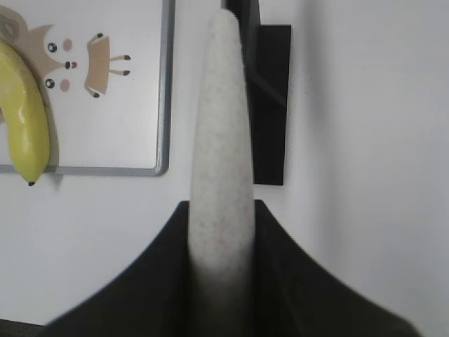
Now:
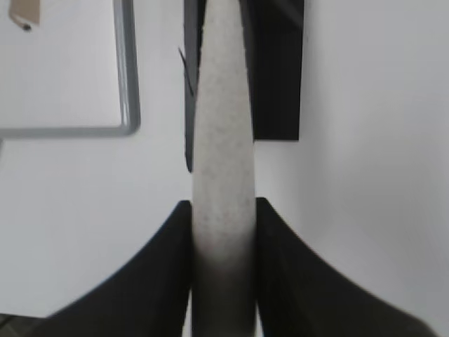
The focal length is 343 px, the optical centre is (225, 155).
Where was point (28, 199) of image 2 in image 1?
[74, 221]
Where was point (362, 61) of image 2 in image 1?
[327, 132]
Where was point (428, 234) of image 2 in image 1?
[380, 262]
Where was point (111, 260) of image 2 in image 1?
hidden
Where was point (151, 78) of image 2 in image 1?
[179, 135]
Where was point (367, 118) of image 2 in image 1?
[332, 171]
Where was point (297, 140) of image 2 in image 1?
[282, 185]
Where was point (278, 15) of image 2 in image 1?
[269, 99]
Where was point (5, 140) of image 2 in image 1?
[64, 175]
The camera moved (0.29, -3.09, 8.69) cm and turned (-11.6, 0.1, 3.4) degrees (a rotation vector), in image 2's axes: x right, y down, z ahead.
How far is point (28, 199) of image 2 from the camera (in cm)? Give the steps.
Match in image 1: (74, 221)
Lens distortion: small
With the camera's turn undone = (74, 221) rotated by (11.6, -0.1, -3.4) degrees = (78, 159)
Disparity in x = 78 − 28 = 50 px
Pixels from centre = 78 − 225 = -147 px
Depth = (focal length × move right − pixels from centre × move ahead) / disparity = (343 × 0.29 − (-147) × 8.69) / 50 = (99.47 − (-1277.43)) / 50 = 1376.9 / 50 = 27.5 cm
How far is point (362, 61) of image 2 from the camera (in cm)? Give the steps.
Match in image 1: (327, 132)
Lens distortion: small
With the camera's turn undone = (327, 132) rotated by (11.6, -0.1, -3.4) degrees = (326, 54)
Disparity in x = 326 − 362 = -36 px
Pixels from centre = 326 − 225 = 101 px
Depth = (focal length × move right − pixels from centre × move ahead) / disparity = (343 × 0.29 − 101 × 8.69) / (-36) = (99.47 − 877.69) / (-36) = -778.22 / (-36) = 21.6 cm
